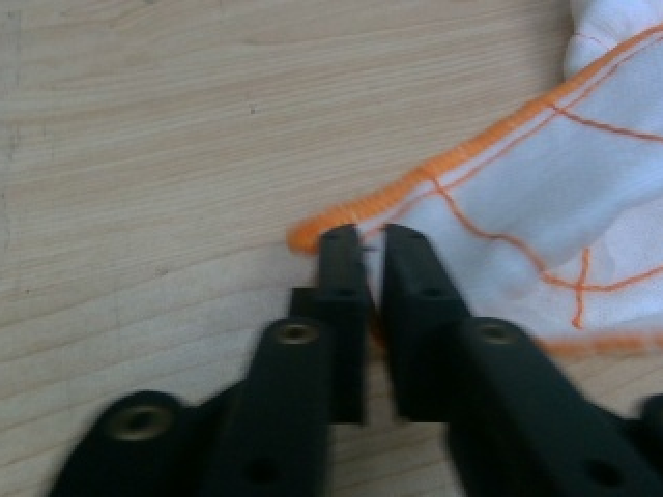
Of the point at column 266, row 429 and the cloth at pixel column 616, row 197, the lower depth value goes to the point at column 266, row 429.
The camera is separated from the point at column 83, row 191 by 0.156m.
The point at column 324, row 241 appears at a camera distance of 0.100m.
